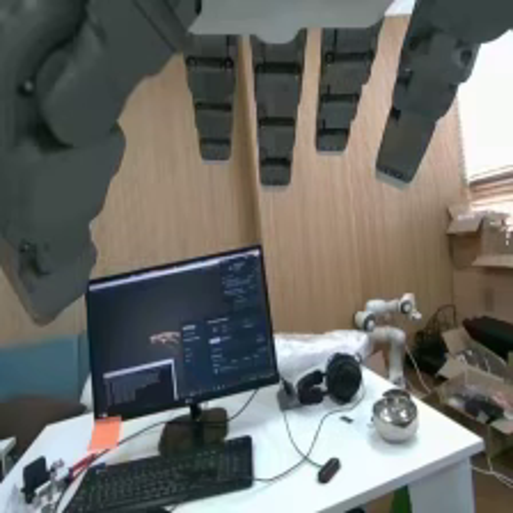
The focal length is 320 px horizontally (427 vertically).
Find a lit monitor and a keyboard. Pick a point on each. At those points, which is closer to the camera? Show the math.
Lit monitor: at (184, 337), depth ≈ 93.4 cm
Keyboard: at (161, 475), depth ≈ 76.6 cm
Comparison: 76.6 < 93.4
Closer to the camera: keyboard
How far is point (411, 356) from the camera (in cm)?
283.5
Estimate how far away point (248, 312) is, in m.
0.960
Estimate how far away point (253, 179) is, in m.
2.596
